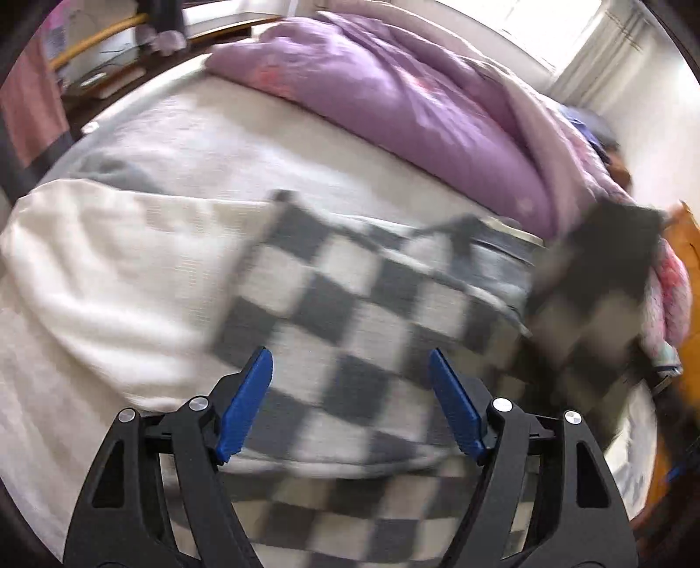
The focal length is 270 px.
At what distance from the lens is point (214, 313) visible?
0.606ft

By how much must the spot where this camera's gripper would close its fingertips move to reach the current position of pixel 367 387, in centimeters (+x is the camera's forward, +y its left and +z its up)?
(5.5, -1.4, -4.4)

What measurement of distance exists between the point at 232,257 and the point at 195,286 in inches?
1.59

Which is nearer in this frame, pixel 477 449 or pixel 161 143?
pixel 477 449

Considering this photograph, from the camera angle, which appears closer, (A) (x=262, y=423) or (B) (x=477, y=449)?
(B) (x=477, y=449)

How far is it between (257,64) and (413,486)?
56.5 centimetres

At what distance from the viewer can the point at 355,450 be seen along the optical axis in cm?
16.4

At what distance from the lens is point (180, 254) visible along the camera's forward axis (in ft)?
0.64

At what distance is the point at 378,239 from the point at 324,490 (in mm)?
226

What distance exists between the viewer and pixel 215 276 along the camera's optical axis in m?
0.20

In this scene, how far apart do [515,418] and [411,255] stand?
20.8cm

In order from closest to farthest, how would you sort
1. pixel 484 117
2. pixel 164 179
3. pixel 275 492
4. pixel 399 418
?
pixel 275 492 → pixel 399 418 → pixel 164 179 → pixel 484 117

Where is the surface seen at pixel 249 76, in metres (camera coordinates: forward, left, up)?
(0.317, 0.161, 0.330)

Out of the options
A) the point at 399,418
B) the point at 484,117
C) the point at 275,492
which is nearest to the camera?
the point at 275,492

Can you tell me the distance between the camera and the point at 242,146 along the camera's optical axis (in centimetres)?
27.1

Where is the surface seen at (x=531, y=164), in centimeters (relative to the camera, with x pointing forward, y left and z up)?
(39.0, -35.0, 22.3)

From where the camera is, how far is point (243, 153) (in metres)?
0.27

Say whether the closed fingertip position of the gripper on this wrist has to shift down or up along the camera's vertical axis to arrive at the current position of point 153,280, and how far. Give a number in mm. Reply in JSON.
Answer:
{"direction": "up", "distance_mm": 35}

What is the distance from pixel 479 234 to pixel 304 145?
0.24 meters

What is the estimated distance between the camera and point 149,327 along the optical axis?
16.1cm

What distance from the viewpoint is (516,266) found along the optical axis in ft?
0.95

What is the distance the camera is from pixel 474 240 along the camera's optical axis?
0.29 metres

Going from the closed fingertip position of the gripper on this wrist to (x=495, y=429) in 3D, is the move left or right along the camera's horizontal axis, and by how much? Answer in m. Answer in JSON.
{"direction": "right", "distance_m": 0.047}

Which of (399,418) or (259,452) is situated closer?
(259,452)

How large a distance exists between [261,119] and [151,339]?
303 mm

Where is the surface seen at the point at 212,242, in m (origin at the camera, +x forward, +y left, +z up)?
(0.207, 0.117, 0.033)

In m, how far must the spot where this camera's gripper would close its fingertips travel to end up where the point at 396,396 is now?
0.09
